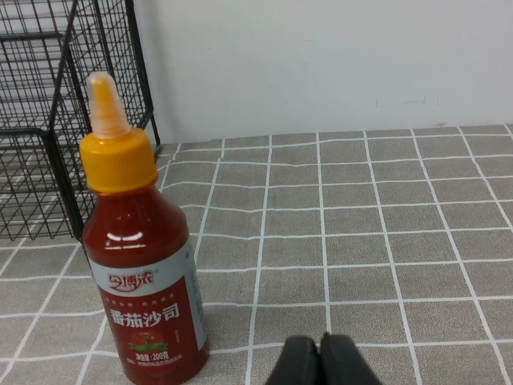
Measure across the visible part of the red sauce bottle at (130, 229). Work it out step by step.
Real size ≈ 5.2 cm
Opposite edges: (83, 245), (183, 213)
Size in the image = √((183 - 83)² + (245 - 213)²) = 105 px
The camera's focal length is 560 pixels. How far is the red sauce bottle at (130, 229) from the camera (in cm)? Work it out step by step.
Distance = focal length · real size / size in the image = 560 · 5.2 / 105 = 27.7 cm
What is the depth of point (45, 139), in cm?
32.8
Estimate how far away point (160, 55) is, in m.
0.545
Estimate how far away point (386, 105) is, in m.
0.581
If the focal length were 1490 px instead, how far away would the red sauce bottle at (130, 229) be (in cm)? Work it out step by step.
Distance = focal length · real size / size in the image = 1490 · 5.2 / 105 = 73.8 cm
